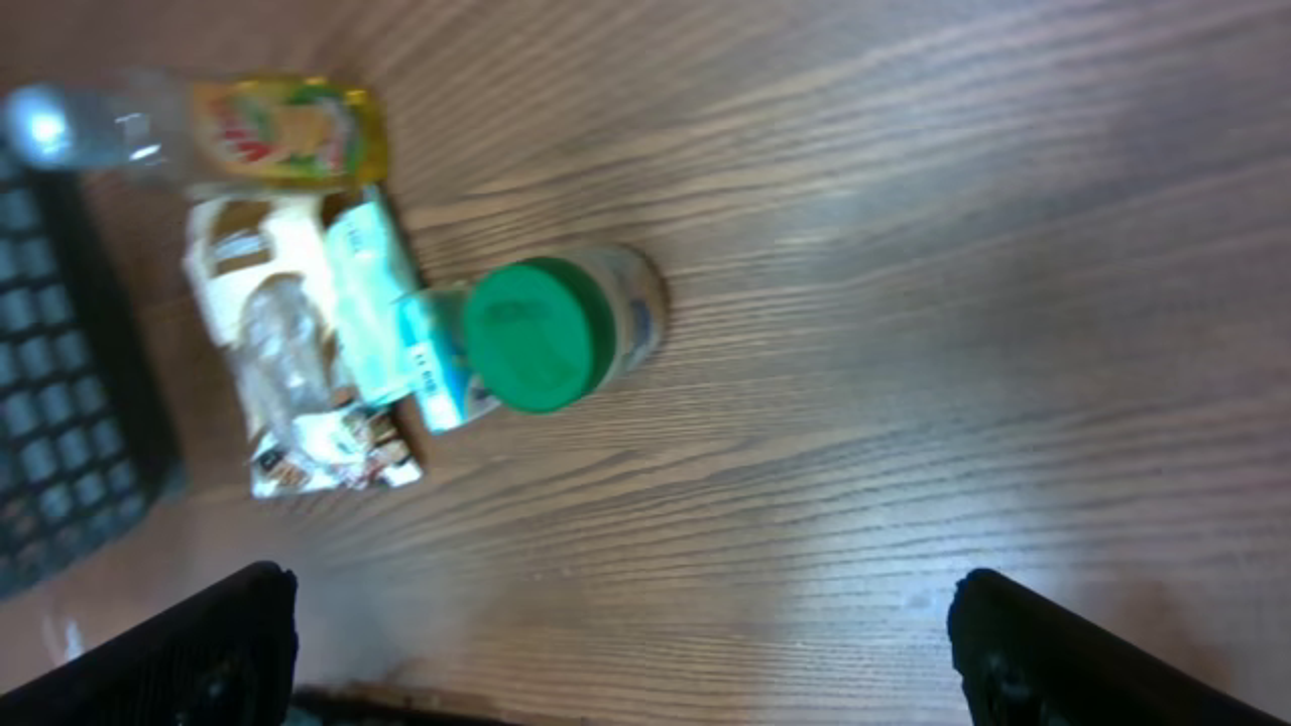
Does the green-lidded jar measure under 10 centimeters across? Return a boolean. True
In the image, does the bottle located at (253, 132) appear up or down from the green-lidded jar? up
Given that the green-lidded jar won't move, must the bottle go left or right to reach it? right
